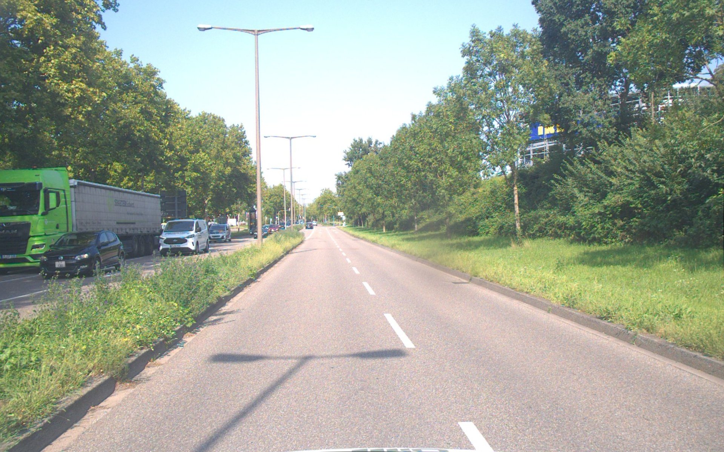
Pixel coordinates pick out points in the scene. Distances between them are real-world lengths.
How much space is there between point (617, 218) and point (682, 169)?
3213 millimetres

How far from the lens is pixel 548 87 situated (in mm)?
24455

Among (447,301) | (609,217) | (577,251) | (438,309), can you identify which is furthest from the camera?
(609,217)

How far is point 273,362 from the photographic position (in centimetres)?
692

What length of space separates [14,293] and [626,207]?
1926cm

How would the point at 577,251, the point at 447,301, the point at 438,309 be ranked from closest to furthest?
the point at 438,309
the point at 447,301
the point at 577,251

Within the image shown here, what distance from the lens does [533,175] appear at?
4296 cm

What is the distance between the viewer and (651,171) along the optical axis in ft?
66.3

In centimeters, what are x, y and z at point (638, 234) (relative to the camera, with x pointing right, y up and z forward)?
(879, -36, 1978)

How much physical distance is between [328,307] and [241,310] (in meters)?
1.62

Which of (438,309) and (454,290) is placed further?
(454,290)

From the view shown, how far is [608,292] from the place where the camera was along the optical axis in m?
10.7

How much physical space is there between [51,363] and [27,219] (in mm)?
19255

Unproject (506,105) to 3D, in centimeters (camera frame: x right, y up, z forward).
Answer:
(560, 449, 2454)

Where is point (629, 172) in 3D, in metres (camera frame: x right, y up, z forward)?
(9.66, 1.76, 22.50)

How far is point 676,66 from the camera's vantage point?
12130 mm

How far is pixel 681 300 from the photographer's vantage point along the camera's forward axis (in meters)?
9.71

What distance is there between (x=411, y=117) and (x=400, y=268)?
19.3 metres

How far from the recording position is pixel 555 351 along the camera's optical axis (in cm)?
762

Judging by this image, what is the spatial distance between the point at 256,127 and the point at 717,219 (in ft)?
62.1

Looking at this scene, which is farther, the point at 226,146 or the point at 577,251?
the point at 226,146

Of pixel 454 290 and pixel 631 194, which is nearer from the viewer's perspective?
pixel 454 290

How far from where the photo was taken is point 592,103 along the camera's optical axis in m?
33.6
